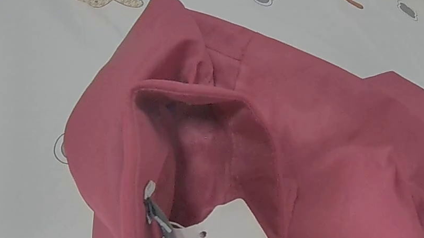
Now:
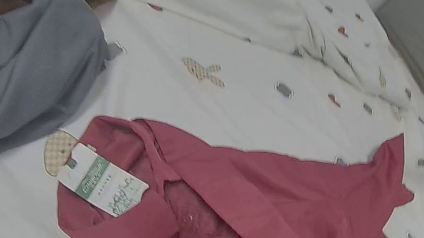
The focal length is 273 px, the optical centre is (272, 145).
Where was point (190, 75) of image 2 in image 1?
[84, 4]
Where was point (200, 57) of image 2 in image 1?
out of view
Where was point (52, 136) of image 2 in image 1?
out of view
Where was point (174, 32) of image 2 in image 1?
out of view
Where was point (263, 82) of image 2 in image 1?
out of view
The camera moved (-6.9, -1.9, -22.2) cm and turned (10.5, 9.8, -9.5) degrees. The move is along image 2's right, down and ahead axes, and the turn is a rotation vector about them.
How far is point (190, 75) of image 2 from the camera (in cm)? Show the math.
Match in image 1: (84, 4)
Lens distortion: too large to triangulate
Estimated depth ~ 43.7 cm
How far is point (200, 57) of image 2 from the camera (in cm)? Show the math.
Match in image 1: out of view, so can't triangulate
Estimated depth ~ 47.6 cm
